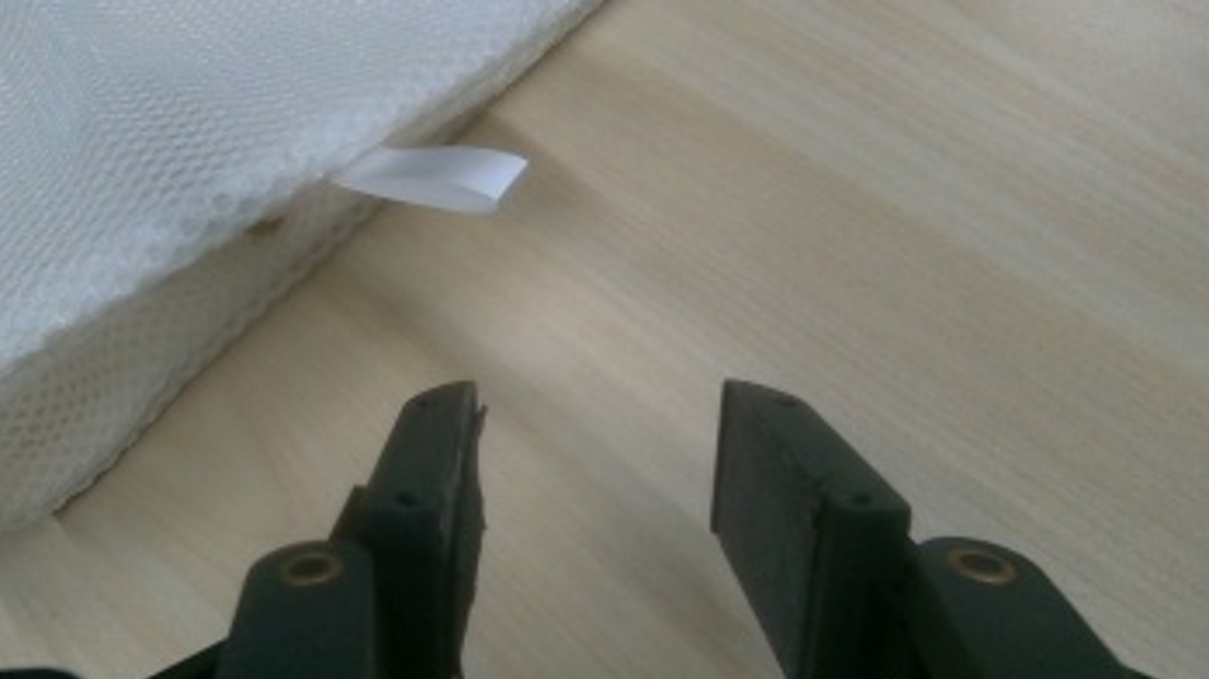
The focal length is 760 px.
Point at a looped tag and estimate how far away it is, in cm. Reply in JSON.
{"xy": [434, 171], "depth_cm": 16.9}
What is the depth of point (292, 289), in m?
0.182
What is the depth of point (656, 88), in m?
0.186
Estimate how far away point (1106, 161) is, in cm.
16.2
